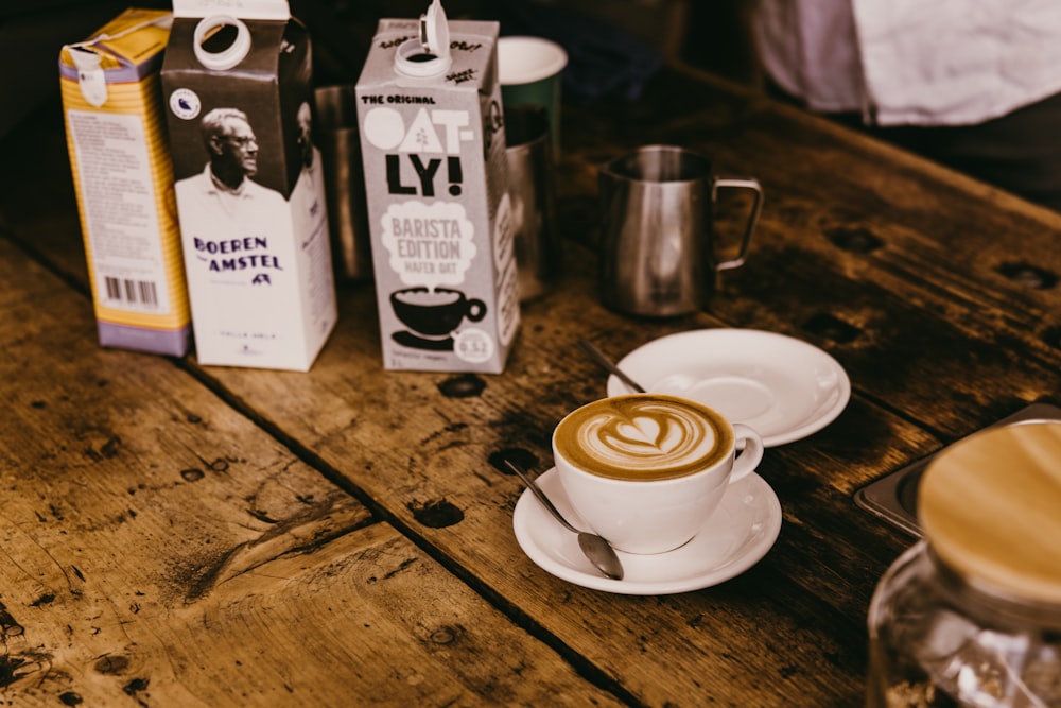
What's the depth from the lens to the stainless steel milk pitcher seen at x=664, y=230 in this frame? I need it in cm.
117.3 centimeters
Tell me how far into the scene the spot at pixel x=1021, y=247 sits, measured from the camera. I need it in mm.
1298 millimeters
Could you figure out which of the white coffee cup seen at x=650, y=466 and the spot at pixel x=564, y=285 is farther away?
the spot at pixel x=564, y=285
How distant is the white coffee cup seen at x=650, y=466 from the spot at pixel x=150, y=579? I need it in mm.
286 millimeters
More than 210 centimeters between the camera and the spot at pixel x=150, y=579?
no
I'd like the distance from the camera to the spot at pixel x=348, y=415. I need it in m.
1.109 meters
